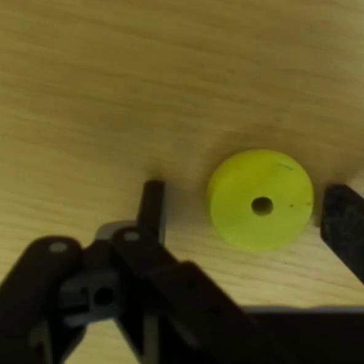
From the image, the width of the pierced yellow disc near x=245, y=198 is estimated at 3.6cm.
